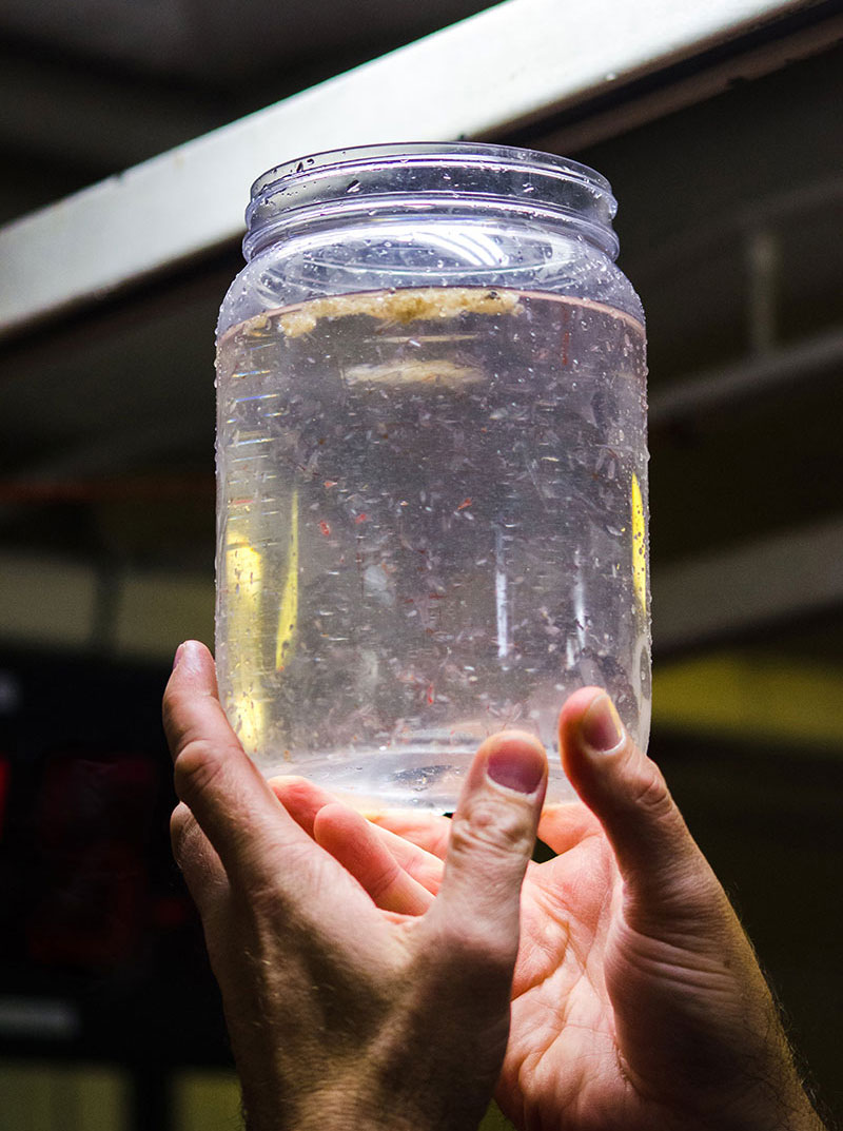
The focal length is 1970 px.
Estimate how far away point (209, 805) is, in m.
0.492
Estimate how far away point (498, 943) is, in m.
0.466
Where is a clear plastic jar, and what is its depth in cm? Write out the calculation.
Location: (428, 465)
Edges: (406, 804), (447, 149)
Apparent span = sqrt((447 - 406)^2 + (804 - 149)^2) = 656 px
Physical span: about 17.1 cm
Depth = focal length * physical span / apparent span = 1970 * 17.1 / 656 = 51.4 cm
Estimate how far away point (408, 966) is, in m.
0.473
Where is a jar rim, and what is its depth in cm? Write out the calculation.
Location: (430, 189)
Edges: (253, 189), (609, 186)
Apparent span = sqrt((609 - 253)^2 + (189 - 186)^2) = 356 px
Physical span: about 9.9 cm
Depth = focal length * physical span / apparent span = 1970 * 9.9 / 356 = 54.8 cm
